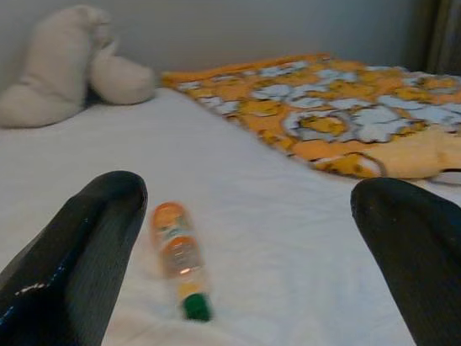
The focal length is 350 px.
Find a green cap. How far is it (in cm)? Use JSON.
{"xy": [197, 307], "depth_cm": 36.7}
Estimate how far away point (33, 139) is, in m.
0.88
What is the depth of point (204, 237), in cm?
49.5
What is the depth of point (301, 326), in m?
0.36
